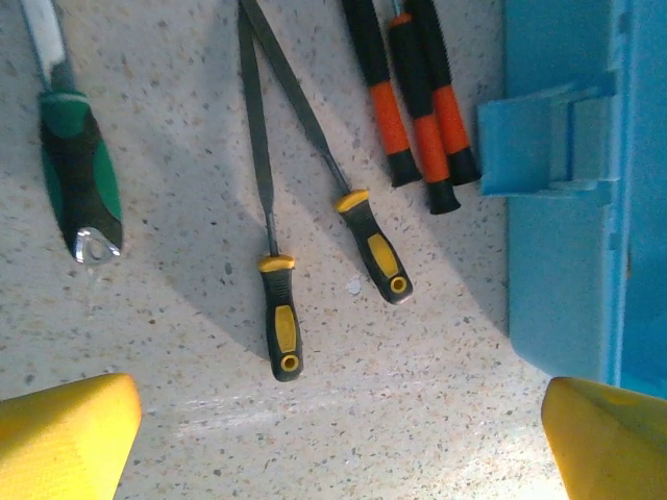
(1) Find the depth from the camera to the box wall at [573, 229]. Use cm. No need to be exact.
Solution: 18
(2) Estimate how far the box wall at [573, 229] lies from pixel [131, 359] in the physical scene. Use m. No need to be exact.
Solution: 0.21
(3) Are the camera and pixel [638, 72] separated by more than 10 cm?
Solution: Yes.
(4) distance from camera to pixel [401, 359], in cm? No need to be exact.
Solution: 22
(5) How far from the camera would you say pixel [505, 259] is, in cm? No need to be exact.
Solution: 23
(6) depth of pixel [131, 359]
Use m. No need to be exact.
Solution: 0.18
